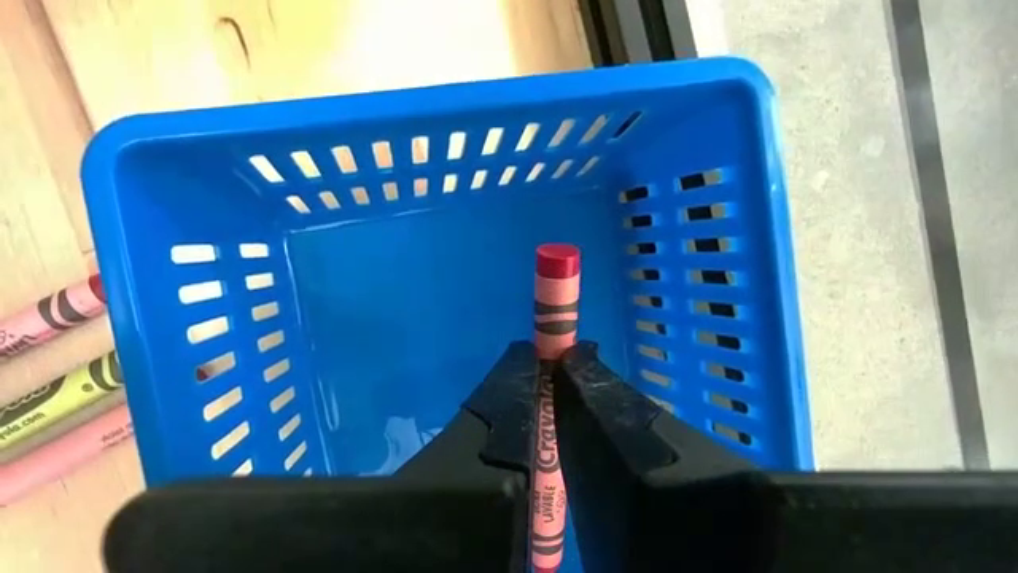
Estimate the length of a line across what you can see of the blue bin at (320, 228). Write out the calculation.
True size ≈ 11.4 cm
Edges: (114, 321), (793, 259)
Apparent size = sqrt((793 - 114)^2 + (321 - 259)^2) = 682 px
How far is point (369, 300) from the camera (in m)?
0.135
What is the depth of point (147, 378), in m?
0.077
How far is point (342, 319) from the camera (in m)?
0.133
